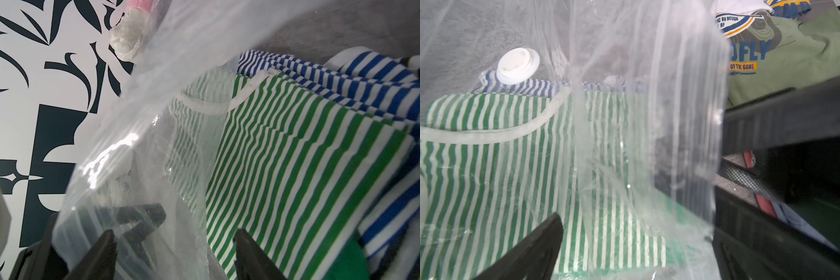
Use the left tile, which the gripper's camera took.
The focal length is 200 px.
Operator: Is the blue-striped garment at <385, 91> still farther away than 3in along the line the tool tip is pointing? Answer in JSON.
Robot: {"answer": false}
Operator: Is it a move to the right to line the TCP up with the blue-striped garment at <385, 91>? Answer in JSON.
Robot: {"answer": true}
